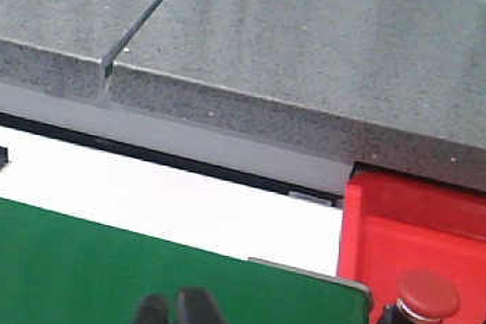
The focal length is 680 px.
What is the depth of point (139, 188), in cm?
59.6
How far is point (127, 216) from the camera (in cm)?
56.4
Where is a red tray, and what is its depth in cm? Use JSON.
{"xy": [403, 224], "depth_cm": 58.9}
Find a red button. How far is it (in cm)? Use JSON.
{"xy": [428, 294], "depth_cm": 41.0}
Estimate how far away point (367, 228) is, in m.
0.581
